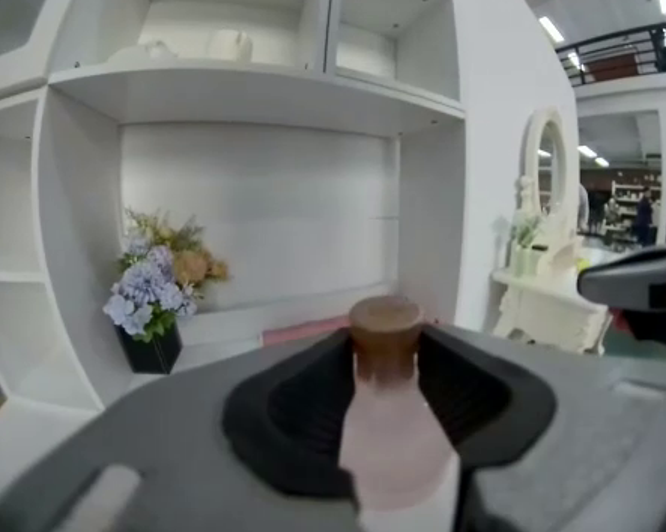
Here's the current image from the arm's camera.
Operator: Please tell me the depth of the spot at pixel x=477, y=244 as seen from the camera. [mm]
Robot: About 768 mm
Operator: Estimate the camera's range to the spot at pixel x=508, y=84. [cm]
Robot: About 61.4 cm
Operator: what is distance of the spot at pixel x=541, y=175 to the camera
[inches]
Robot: About 35.5 in
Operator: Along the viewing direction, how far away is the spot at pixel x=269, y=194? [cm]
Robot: About 50.2 cm
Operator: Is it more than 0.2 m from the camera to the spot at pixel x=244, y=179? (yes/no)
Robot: Yes
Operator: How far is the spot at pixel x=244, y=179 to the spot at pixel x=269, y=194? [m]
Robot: About 0.066 m
